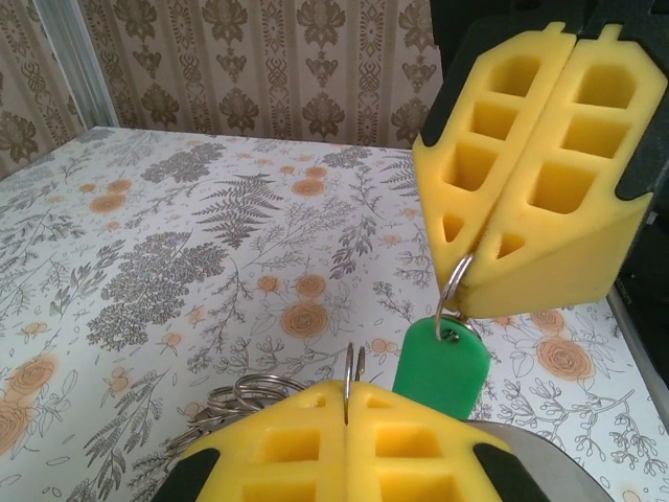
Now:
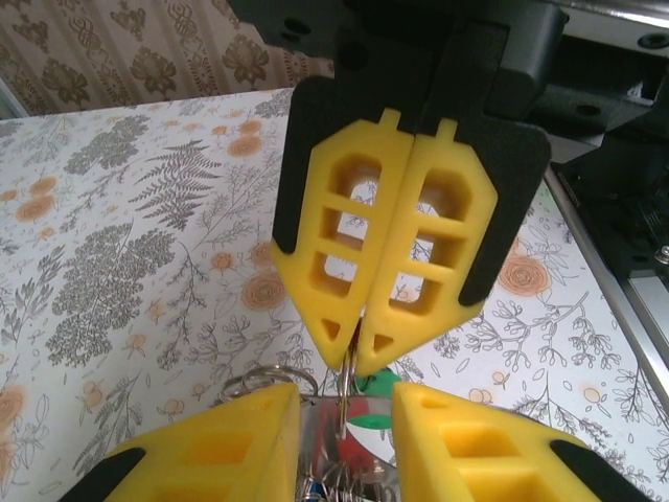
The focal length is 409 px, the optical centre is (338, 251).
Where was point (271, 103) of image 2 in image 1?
[338, 155]
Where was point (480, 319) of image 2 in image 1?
[516, 392]
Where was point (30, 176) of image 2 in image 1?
[110, 175]
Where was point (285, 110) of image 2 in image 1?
[351, 164]
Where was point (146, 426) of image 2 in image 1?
[165, 422]
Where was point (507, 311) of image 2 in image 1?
[545, 390]
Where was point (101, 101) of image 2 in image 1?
[186, 127]
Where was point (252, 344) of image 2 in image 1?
[282, 367]
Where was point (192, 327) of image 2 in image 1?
[228, 339]
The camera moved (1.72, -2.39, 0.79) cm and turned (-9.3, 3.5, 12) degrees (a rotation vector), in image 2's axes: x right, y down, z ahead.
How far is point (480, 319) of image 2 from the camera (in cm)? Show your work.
Match in image 1: (516, 392)
Lens distortion: small
With the camera's turn undone = (516, 392) rotated by (9.3, -3.5, -12) degrees = (499, 284)
Disparity in y = 284 − 319 = -35 px
Pixels from centre = 284 − 251 = 33 px
Depth = (focal length × move down − pixels from centre × move ahead) / disparity = (409 × (-2.39) − 33 × 0.79) / (-35) = (-977.51 − 26.07) / (-35) = -1003.58 / (-35) = 28.7 cm
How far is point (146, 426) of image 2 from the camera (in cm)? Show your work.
Match in image 1: (165, 422)
Lens distortion: small
With the camera's turn undone = (165, 422) rotated by (9.3, -3.5, -12) degrees = (178, 385)
Disparity in y = 385 − 426 = -41 px
Pixels from centre = 385 − 251 = 134 px
Depth = (focal length × move down − pixels from centre × move ahead) / disparity = (409 × (-2.39) − 134 × 0.79) / (-41) = (-977.51 − 105.86) / (-41) = -1083.37 / (-41) = 26.4 cm
